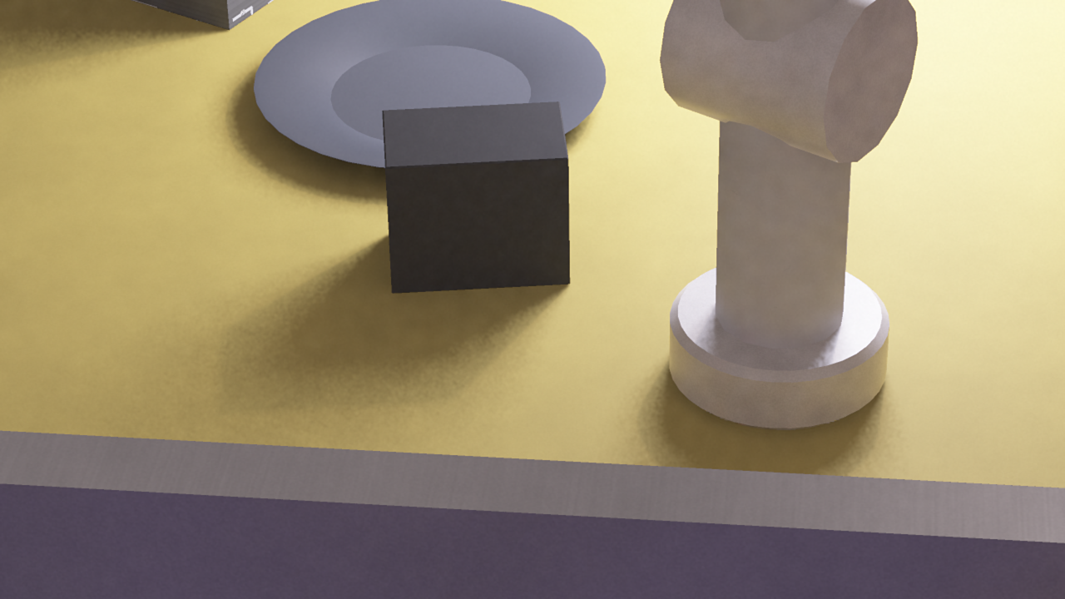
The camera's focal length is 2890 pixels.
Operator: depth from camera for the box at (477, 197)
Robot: I'd estimate 1.47 m.
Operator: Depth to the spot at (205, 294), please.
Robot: It's about 1.50 m away.
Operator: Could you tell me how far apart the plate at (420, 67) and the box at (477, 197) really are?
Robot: Approximately 0.24 m.
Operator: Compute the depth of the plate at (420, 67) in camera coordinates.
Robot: Roughly 1.68 m.
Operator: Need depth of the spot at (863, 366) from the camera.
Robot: Roughly 1.39 m.
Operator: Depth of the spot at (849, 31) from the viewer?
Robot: It's roughly 1.28 m from the lens.
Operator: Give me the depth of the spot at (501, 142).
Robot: 1.47 m from the camera.
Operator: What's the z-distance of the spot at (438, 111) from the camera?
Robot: 1.50 m or so.
